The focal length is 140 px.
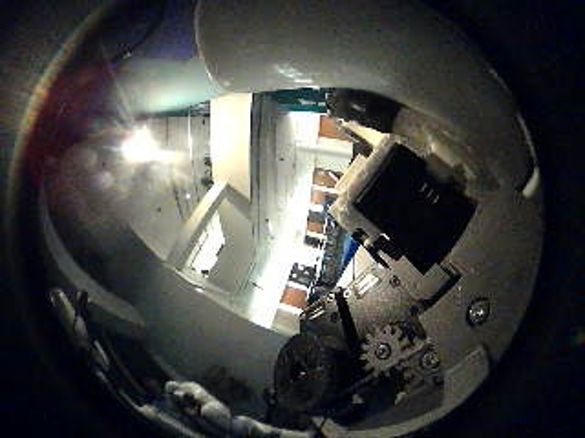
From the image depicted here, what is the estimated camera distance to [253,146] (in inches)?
127.36

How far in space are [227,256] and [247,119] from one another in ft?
13.390

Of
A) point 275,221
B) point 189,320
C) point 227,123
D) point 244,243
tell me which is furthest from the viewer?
point 275,221

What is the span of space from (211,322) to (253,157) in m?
3.705

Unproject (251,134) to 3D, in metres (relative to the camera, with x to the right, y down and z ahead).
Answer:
(-0.961, -2.003, 3.023)

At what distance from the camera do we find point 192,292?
2.084m

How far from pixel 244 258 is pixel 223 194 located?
207.8 cm

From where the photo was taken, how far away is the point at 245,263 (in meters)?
4.164

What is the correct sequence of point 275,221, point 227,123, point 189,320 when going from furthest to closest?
1. point 275,221
2. point 227,123
3. point 189,320

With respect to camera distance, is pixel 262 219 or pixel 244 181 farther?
pixel 262 219

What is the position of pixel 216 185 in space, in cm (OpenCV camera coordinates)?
(-218.8, -90.3, 375.6)

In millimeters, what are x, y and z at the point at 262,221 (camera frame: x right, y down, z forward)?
(-932, 201, 4516)

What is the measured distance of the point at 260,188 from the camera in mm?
4008

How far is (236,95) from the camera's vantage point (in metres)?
2.540

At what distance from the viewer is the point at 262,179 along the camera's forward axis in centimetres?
398.0

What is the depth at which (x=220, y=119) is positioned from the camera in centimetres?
298.4

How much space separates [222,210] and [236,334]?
11.200ft

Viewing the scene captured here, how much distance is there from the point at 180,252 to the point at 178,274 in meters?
0.542

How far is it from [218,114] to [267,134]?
1.510m

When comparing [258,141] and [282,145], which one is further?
[282,145]

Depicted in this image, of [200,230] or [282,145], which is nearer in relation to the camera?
[200,230]

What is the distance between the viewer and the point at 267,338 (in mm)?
1644

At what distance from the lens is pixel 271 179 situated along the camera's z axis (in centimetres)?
441.6
